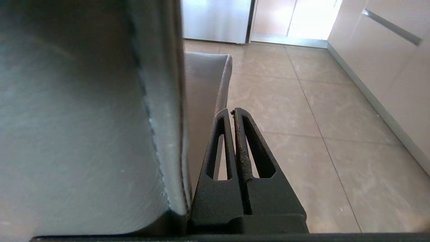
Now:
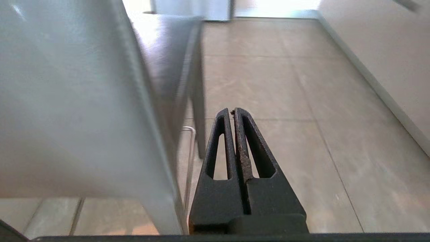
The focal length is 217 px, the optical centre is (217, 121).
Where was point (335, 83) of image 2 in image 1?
[343, 107]
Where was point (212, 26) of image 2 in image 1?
[229, 48]
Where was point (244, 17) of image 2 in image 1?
[259, 42]
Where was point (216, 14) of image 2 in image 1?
[235, 38]
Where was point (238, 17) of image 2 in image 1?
[253, 41]
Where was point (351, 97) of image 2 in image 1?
[358, 120]
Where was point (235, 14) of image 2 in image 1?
[250, 39]
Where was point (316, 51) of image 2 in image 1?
[326, 77]
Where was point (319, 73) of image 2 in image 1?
[328, 96]
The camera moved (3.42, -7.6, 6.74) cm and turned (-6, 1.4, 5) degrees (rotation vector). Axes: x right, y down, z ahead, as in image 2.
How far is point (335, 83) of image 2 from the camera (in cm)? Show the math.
In image 1: (343, 107)
Lens distortion: small
With the camera's turn undone = (343, 107) rotated by (6, -1.4, -5) degrees = (335, 74)
Disparity in y = 74 - 83 = -9 px, too small to triangulate
Depth ≈ 132.7 cm
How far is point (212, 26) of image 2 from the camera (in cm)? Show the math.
In image 1: (229, 48)
Lens distortion: small
With the camera's turn undone = (229, 48) rotated by (6, -1.4, -5) degrees = (216, 21)
Disparity in y = 21 - 26 = -5 px, too small to triangulate
Depth ≈ 190.2 cm
